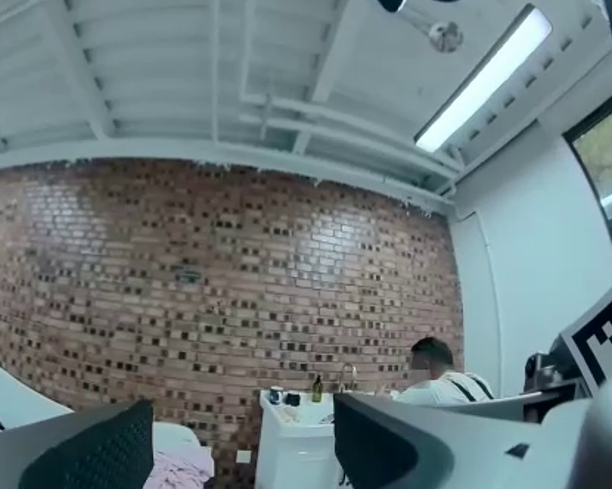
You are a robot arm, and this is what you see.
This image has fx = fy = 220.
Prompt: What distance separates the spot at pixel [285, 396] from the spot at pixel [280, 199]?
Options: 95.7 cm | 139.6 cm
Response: 139.6 cm

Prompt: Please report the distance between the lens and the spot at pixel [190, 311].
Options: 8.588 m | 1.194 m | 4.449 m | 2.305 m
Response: 1.194 m

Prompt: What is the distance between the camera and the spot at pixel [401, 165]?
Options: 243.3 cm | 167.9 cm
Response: 243.3 cm

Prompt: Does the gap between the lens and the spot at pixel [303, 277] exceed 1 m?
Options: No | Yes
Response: Yes

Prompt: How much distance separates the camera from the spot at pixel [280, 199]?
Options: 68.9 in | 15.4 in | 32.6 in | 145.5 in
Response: 68.9 in

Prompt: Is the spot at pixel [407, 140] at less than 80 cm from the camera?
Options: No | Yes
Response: No

